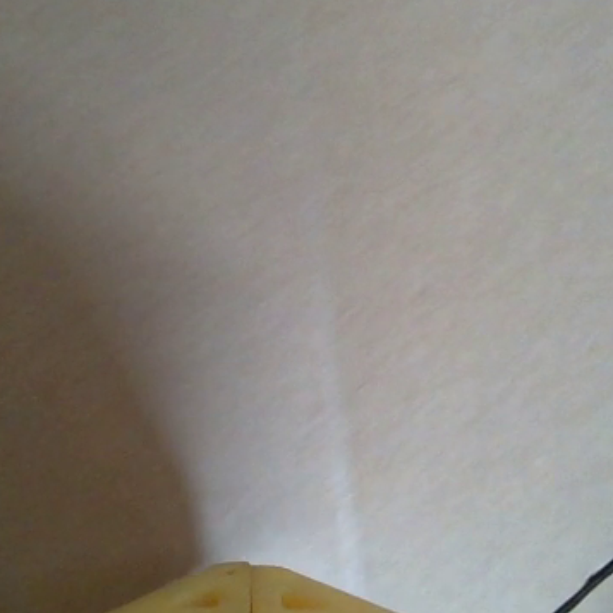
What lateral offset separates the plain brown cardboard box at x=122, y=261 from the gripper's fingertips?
left: 1.7 cm
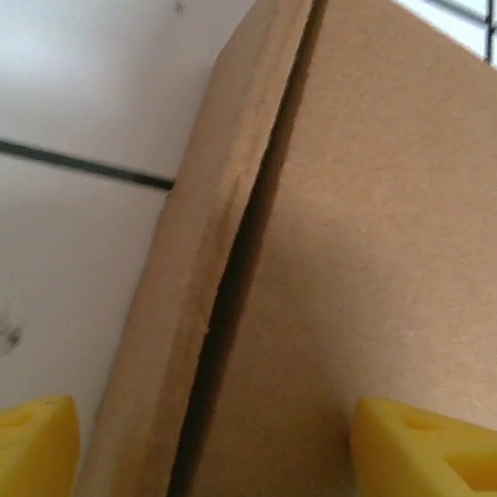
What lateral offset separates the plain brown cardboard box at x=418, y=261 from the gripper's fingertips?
right: 4.5 cm
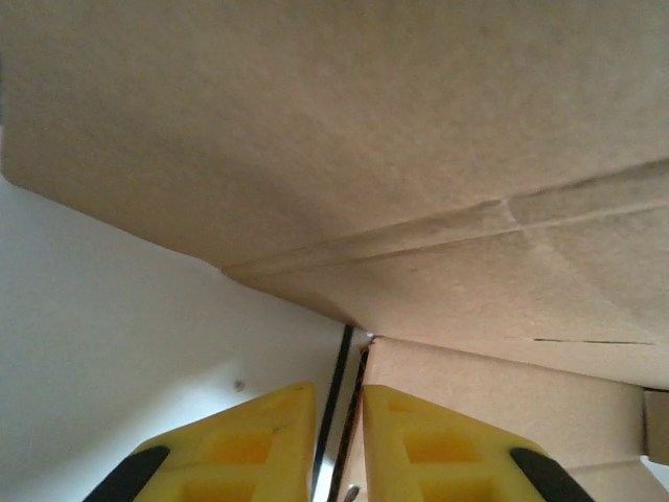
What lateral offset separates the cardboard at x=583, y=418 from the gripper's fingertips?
right: 14.2 cm
